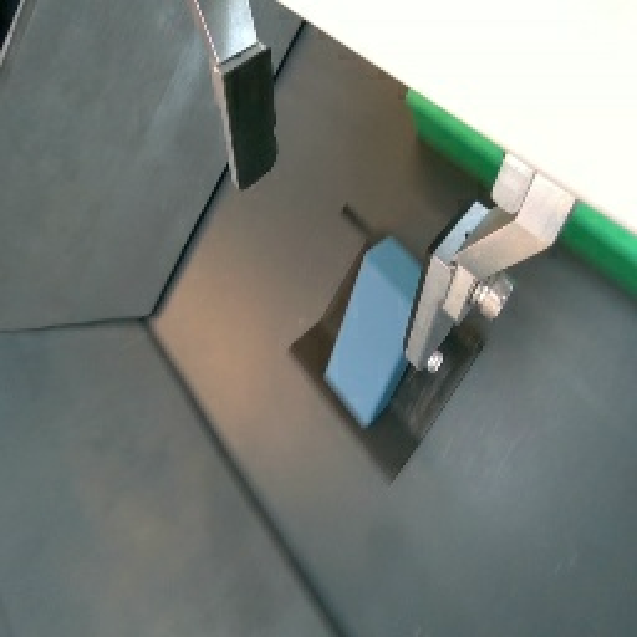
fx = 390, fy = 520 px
Is the distance from the camera to the spot at pixel [533, 605] greater than the distance to the spot at pixel [162, 521]? True or false?
=> false
Is the distance from the camera to the spot at pixel [110, 289] greater than the distance to the spot at pixel [309, 610]? True or false?
=> true
Is the distance from the camera to the spot at pixel [613, 543] greater than the distance to the spot at pixel [215, 386]? True or false?
=> false
Guess how far the spot at pixel [170, 531] is from the lens.
=> 0.356 m
